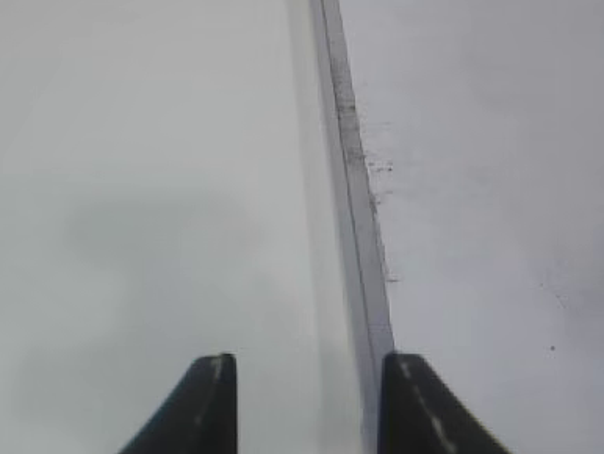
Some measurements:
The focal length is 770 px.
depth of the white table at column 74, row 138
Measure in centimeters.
roughly 44.2 centimeters
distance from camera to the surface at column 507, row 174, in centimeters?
roughly 40.2 centimeters
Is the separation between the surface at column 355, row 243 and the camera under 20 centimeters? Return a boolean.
false
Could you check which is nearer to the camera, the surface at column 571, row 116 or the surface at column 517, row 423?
the surface at column 517, row 423
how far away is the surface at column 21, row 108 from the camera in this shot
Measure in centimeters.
roughly 46.1 centimeters
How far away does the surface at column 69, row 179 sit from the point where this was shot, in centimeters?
roughly 42.3 centimeters
